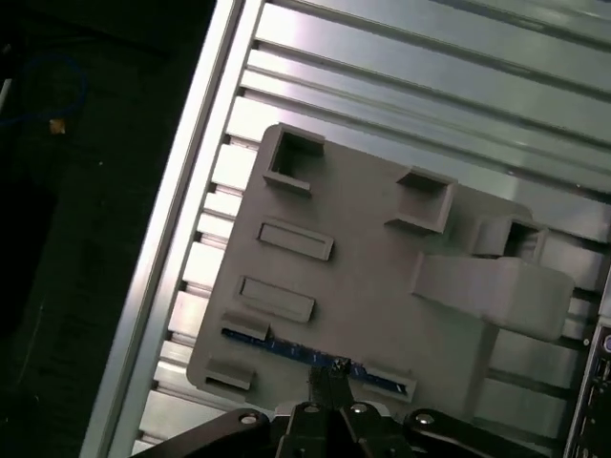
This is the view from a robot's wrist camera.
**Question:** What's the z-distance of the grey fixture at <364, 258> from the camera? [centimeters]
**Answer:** 28.6

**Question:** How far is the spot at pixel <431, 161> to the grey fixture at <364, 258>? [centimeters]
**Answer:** 9.3

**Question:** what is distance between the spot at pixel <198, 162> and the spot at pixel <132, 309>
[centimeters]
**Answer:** 12.4

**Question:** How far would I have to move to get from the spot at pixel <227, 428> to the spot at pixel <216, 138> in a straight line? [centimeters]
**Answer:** 23.8

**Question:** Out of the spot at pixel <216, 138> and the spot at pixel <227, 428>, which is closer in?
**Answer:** spot at pixel <227, 428>

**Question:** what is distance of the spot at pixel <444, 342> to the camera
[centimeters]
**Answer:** 28.6

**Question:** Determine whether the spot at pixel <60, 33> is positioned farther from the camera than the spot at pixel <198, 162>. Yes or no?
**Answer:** yes

